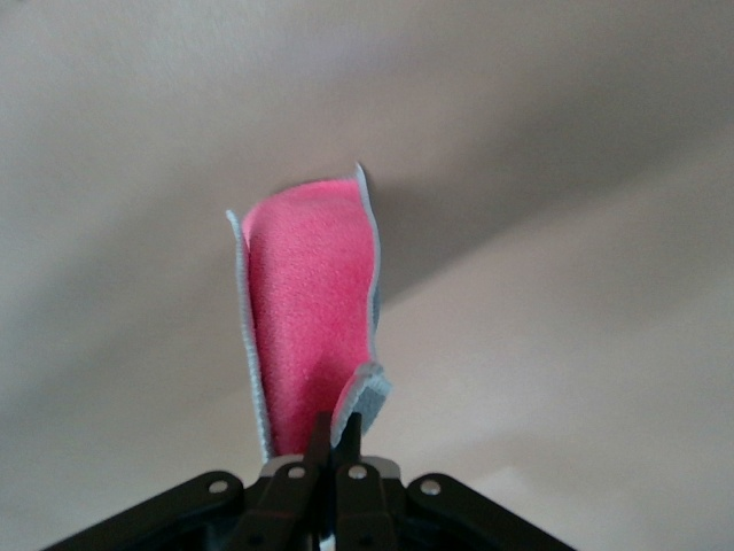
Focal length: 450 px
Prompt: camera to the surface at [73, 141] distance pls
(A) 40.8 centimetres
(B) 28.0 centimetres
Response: B

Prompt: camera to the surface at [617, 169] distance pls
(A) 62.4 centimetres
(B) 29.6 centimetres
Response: B

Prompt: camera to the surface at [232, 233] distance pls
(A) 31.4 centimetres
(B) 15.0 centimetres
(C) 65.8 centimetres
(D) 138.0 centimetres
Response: A

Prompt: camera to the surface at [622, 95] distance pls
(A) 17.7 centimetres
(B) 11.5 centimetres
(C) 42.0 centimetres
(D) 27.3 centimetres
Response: D

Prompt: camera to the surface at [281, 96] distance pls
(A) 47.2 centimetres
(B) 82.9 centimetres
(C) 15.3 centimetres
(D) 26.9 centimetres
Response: D

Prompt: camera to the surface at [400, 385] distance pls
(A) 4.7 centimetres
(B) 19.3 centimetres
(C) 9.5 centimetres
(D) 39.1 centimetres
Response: D

